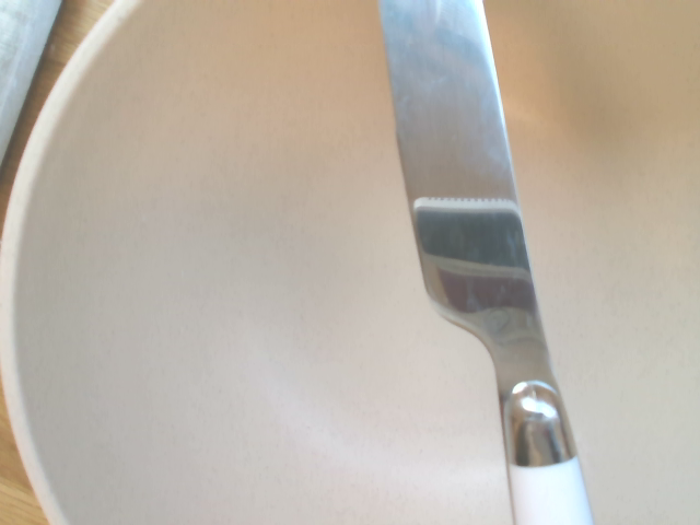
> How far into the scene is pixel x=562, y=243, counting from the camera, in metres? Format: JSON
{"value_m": 0.22}
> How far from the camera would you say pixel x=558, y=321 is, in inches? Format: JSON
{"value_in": 9}
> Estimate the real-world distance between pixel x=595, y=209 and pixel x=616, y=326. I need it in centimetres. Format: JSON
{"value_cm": 4}
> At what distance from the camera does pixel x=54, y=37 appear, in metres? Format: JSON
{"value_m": 0.24}
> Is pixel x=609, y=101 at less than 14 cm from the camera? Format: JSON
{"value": false}
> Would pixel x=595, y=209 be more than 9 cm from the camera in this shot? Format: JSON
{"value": true}
